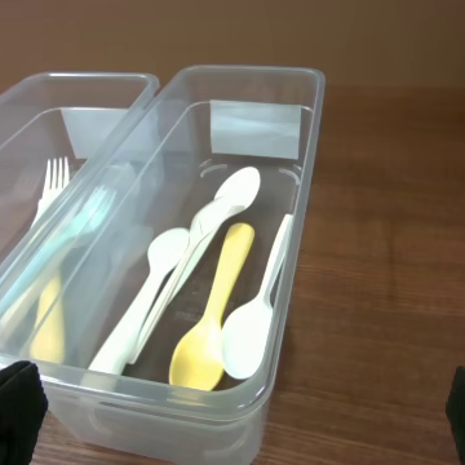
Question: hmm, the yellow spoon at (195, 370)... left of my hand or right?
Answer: I'd say left.

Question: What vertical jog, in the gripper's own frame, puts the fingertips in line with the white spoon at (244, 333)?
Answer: In the gripper's own frame, the vertical correction needed to align with the white spoon at (244, 333) is 10 cm down.

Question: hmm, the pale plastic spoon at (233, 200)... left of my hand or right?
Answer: I'd say left.

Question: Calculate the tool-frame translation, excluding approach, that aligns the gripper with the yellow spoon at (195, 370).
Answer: To line the gripper up with the yellow spoon at (195, 370) in its own frame, it should move 3 cm to the left and 11 cm down.

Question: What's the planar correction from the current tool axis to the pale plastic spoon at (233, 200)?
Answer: Shift 1 cm to the left and 6 cm down.

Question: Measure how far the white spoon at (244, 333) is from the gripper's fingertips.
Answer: 18 cm.

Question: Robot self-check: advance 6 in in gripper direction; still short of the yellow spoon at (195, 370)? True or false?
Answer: False

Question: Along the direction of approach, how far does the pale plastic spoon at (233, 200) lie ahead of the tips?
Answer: 28 cm ahead.

